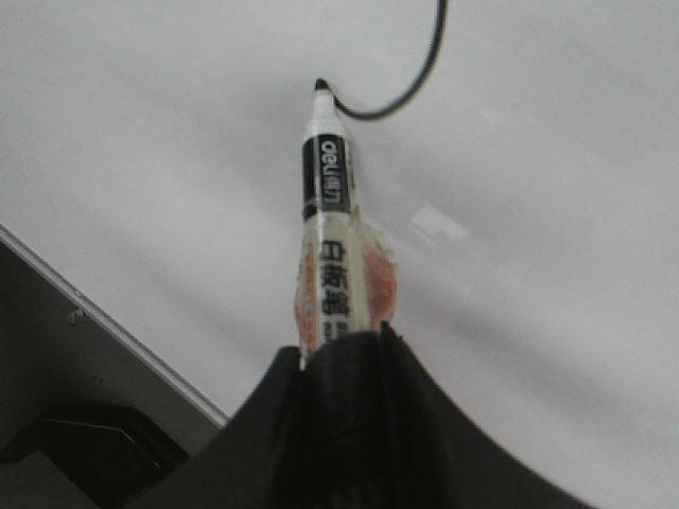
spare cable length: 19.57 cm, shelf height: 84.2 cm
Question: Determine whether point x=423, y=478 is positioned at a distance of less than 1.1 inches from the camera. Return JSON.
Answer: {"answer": false}

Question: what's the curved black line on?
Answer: the white board surface

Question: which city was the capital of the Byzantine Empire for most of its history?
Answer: Constantinople was its capital for most of its history.

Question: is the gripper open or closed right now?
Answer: It looks closed around the pen it's holding.

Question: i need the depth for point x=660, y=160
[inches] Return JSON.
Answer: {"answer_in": 5}

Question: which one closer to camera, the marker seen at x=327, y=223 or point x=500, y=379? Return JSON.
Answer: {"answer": "marker seen at x=327, y=223"}

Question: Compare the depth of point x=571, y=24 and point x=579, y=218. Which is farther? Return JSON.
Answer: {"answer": "point x=579, y=218"}

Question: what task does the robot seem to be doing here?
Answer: drawing a line on a whiteboard

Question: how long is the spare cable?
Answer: 19.57 cm

